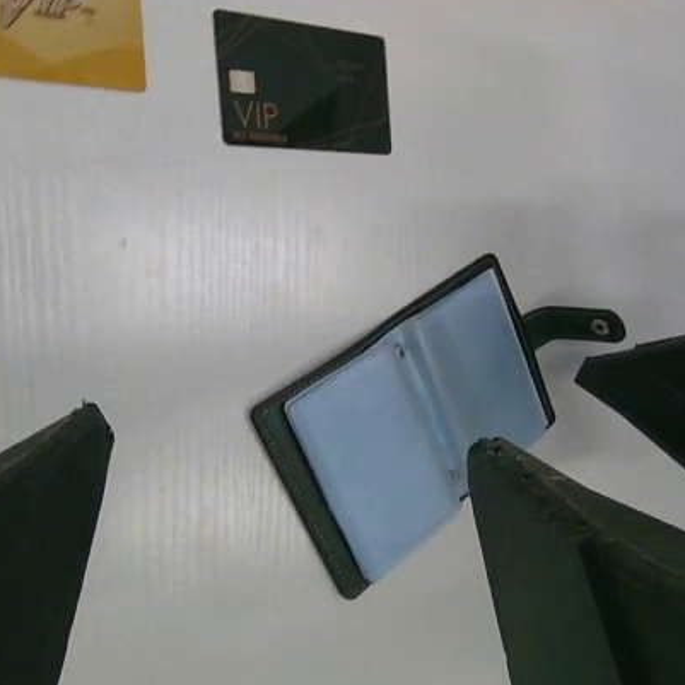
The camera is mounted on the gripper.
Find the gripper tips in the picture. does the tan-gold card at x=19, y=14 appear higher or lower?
higher
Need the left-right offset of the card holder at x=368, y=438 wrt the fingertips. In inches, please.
right 1.2 inches
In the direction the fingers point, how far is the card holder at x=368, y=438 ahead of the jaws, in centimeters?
9.0 centimeters
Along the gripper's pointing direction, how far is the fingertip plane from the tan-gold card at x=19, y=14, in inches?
6.3 inches
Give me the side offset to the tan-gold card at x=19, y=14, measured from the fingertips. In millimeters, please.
left 96 millimeters
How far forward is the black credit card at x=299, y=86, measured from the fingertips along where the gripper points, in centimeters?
19.5 centimeters
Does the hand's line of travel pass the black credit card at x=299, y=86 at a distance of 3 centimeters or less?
yes
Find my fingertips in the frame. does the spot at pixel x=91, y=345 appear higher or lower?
higher
